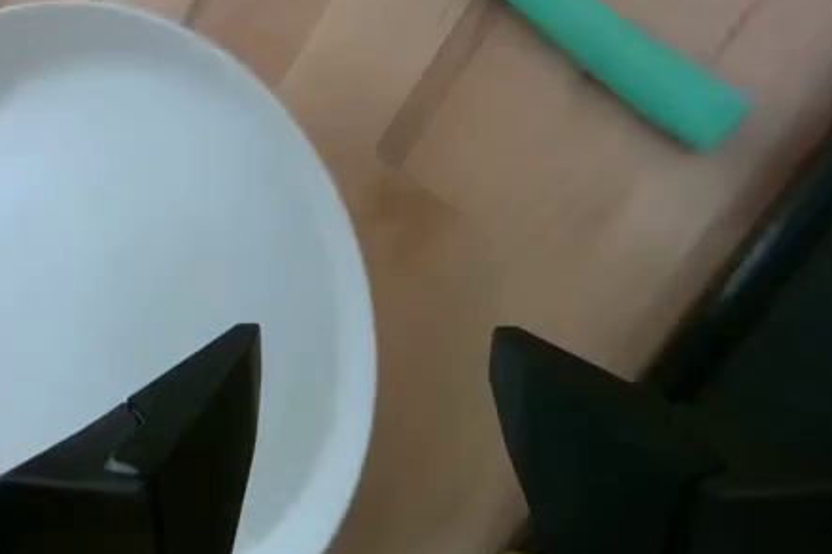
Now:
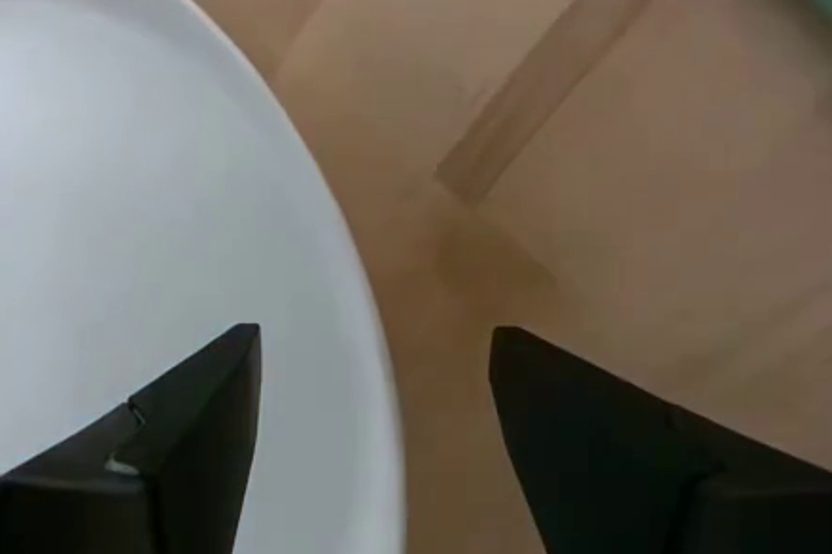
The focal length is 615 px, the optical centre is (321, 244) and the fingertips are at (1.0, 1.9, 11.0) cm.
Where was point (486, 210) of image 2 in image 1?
[408, 170]
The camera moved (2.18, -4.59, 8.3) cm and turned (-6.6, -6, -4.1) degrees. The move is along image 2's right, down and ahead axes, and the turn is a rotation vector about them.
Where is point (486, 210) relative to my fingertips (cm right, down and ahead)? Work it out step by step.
In image 1: (408, 170)
Lens distortion: small
Without the rotation = (408, 170) rotated by (6.6, 6, 4.1) degrees = (485, 104)
Shift in y = 104 − 210 = -106 px
Pixels from centre = 104 − 244 = -140 px
Depth = (focal length × move down − pixels from centre × move ahead) / shift = (615 × (-4.59) − (-140) × 8.3) / (-106) = (-2822.85 − (-1162)) / (-106) = -1660.85 / (-106) = 15.7 cm
Right of the camera = (x − centre x) × depth / focal length = (486 − 321) × 15.7 / 615 = 4.2 cm
Down from the camera = (y − centre y) × depth / focal length = (210 − 244) × 15.7 / 615 = -0.9 cm
From the fingertips = (right, down, depth) − fingertips = (4.2, -0.9, 15.7) − (1.0, 1.9, 11.0) = (3.2, -2.8, 4.7) cm
If I closed now, would that point be between the fingertips? no
